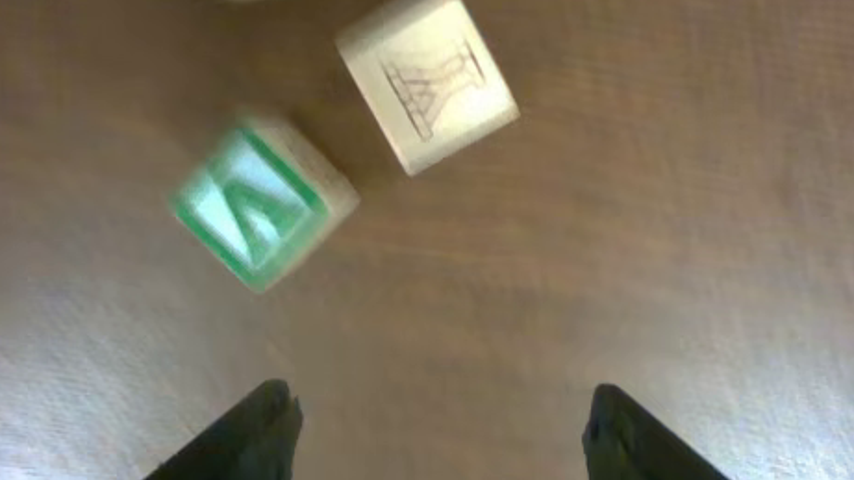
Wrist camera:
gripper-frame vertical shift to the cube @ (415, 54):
Up 4.3 centimeters.
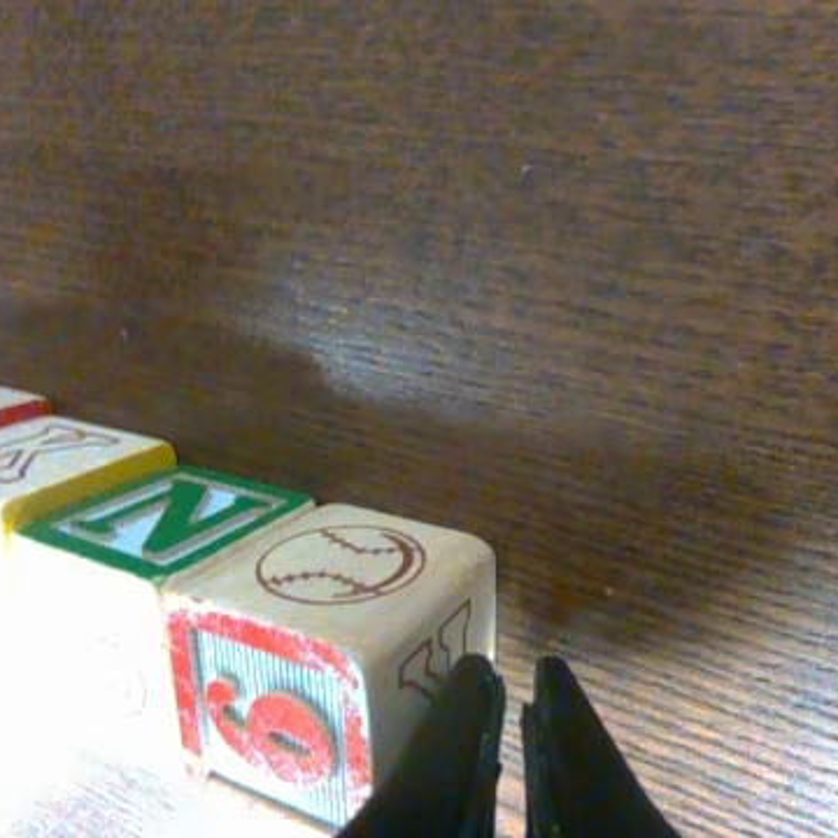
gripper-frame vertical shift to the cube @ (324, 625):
Up 1.7 centimeters.
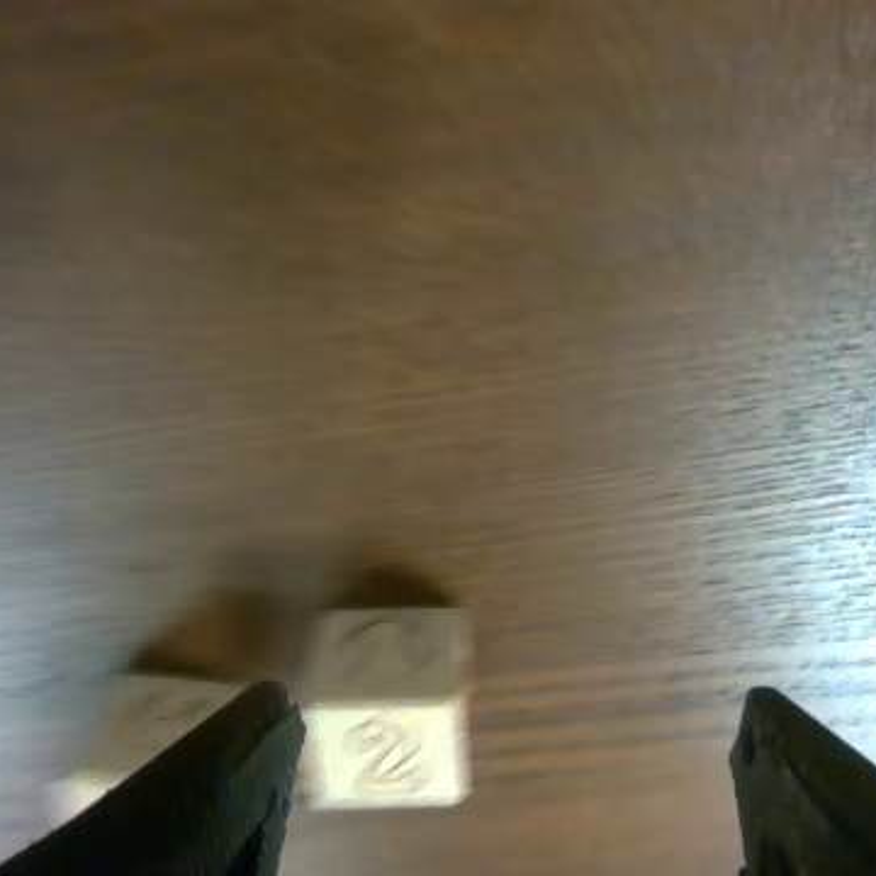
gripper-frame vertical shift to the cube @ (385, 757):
Down 6.1 centimeters.
